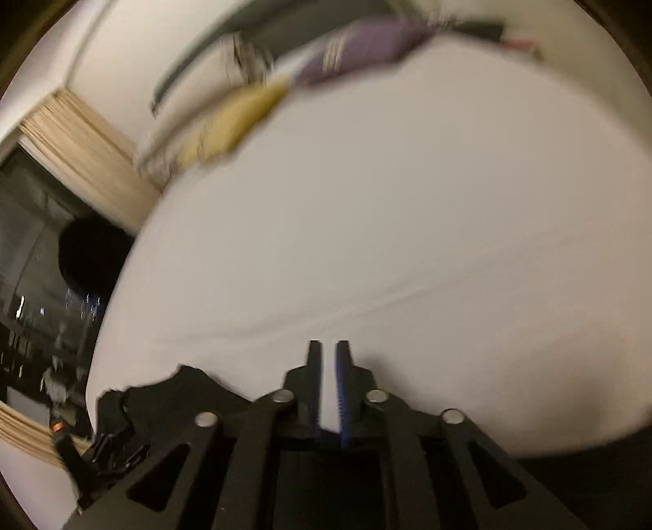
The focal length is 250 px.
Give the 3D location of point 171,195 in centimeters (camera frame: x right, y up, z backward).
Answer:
(-72.0, 40.9, -97.2)

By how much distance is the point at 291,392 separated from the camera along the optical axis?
80 millimetres

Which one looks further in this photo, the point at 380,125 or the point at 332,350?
the point at 380,125

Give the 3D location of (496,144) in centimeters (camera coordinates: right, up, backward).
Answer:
(17.2, 13.8, -17.9)

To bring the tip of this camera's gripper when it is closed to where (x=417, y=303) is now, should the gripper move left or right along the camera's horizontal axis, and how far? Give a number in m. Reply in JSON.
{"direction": "right", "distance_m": 0.060}

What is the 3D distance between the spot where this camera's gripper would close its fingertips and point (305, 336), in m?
0.07

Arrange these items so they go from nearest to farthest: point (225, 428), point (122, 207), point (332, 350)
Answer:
point (225, 428), point (332, 350), point (122, 207)

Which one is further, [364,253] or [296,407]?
[364,253]

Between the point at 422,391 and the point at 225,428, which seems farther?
the point at 422,391

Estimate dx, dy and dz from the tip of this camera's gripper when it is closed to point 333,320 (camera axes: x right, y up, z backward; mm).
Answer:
(5, 8, -58)

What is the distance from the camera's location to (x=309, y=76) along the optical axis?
1.943 feet

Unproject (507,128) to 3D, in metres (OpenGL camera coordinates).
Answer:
(0.199, 0.168, -0.179)

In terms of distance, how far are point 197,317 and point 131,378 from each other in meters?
0.26

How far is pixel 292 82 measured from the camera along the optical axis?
2.188 feet

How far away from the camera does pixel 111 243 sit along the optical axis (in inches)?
50.97

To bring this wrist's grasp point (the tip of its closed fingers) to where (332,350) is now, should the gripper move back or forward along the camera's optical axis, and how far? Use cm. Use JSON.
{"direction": "forward", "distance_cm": 4.5}

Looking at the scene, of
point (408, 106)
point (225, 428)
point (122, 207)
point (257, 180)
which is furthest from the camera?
point (122, 207)

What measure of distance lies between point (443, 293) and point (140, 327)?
0.54 metres

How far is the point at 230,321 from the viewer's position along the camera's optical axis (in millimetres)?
253

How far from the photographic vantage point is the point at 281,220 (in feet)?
0.96

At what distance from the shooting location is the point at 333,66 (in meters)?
0.51

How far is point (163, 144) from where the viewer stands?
3.704ft

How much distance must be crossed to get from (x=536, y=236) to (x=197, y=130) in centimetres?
102.2

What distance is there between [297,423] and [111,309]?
44.49 inches

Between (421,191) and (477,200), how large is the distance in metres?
0.05

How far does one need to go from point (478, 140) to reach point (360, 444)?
27.8 cm

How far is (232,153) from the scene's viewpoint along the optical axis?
65.1 cm
